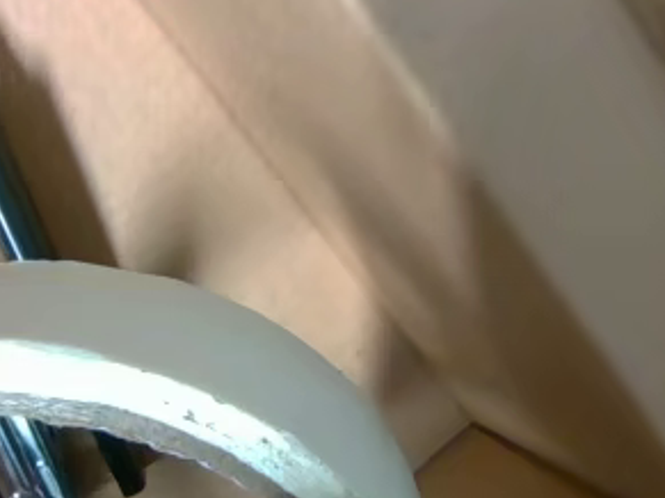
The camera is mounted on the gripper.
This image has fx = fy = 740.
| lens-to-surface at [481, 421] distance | 190mm |
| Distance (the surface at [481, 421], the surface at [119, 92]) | 119mm |
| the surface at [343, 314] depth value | 187mm |
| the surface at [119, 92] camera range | 177mm |
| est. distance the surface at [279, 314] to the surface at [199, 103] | 53mm |
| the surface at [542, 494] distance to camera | 159mm |
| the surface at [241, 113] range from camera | 178mm |
